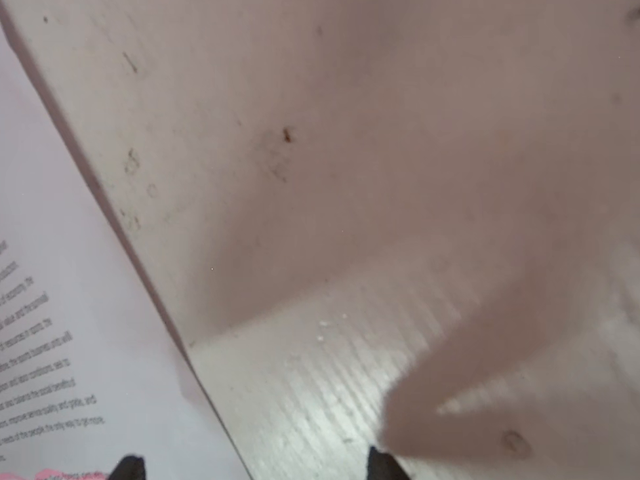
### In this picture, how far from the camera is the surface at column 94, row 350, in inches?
5.0

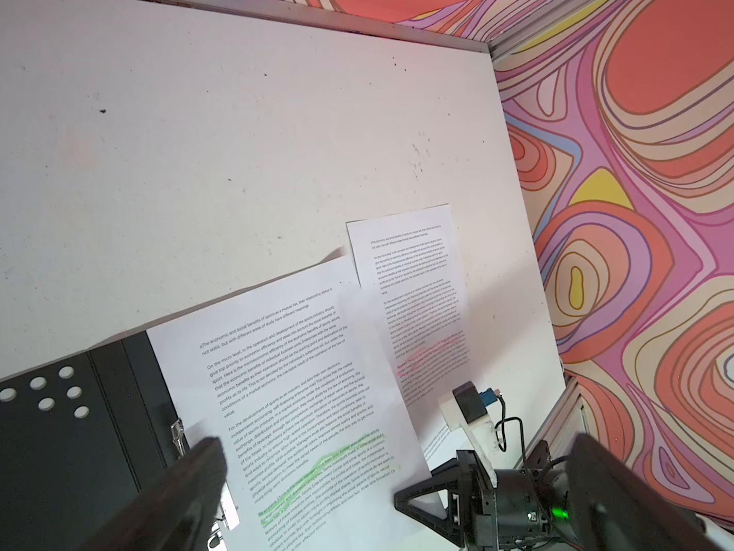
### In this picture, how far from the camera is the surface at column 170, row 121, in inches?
12.7

